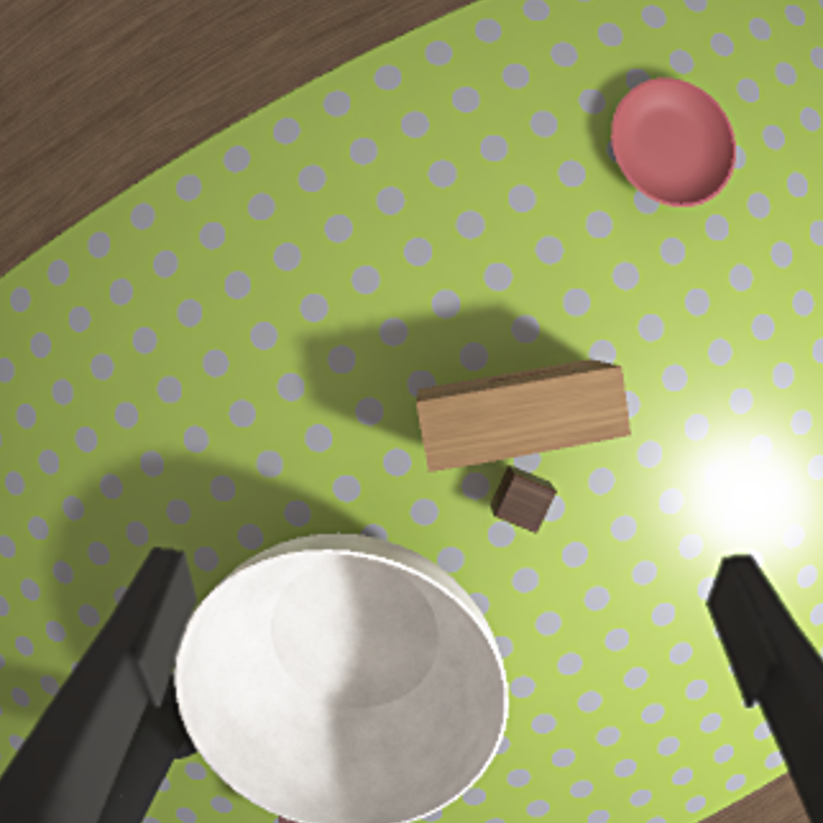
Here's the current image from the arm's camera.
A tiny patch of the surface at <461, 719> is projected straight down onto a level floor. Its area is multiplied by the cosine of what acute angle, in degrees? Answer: 67 degrees
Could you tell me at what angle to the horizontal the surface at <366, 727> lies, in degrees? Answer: 49 degrees
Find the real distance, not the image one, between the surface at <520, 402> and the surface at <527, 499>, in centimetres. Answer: 10 cm
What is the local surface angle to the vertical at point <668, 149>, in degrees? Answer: 90 degrees
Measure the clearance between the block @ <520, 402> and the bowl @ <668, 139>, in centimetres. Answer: 14 cm
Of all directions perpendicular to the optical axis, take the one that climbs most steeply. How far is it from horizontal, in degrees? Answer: 7 degrees
